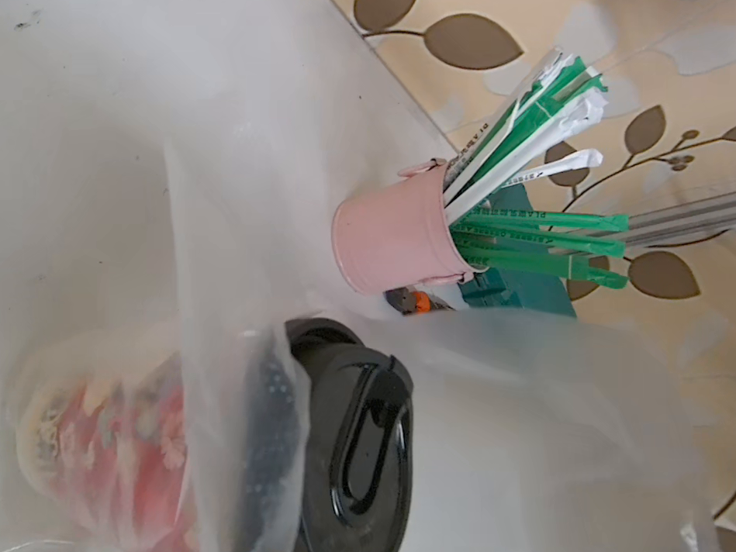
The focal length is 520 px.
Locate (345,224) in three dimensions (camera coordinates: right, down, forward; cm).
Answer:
(-2.5, -4.5, 48.4)

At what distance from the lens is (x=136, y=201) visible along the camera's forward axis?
0.320 metres

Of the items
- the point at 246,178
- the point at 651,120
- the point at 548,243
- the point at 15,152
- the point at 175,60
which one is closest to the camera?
the point at 15,152

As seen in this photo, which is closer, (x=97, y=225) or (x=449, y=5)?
(x=97, y=225)

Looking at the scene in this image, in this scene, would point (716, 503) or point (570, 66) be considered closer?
point (570, 66)

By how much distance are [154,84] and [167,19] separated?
5.8cm

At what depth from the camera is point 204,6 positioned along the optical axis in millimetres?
404

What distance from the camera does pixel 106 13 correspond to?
1.066 ft

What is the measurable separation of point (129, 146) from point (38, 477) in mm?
197

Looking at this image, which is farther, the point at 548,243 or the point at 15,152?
the point at 548,243

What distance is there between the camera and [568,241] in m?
0.458

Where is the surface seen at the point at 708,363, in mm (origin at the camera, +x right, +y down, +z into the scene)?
(440, 108, 798)

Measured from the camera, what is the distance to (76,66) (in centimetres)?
30.0

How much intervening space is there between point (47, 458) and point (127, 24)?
273 mm

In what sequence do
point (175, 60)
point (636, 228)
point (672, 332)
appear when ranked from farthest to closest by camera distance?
1. point (636, 228)
2. point (672, 332)
3. point (175, 60)

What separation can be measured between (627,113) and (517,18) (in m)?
0.205

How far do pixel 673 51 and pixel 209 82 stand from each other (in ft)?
1.714

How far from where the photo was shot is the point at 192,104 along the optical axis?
0.374m

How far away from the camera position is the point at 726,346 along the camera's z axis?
795mm

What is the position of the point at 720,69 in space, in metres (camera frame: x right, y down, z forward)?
(0.379, -0.216, 0.660)

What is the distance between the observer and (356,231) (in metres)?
0.475

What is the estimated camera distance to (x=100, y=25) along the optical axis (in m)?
0.320

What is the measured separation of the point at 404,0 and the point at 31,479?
57.2 cm
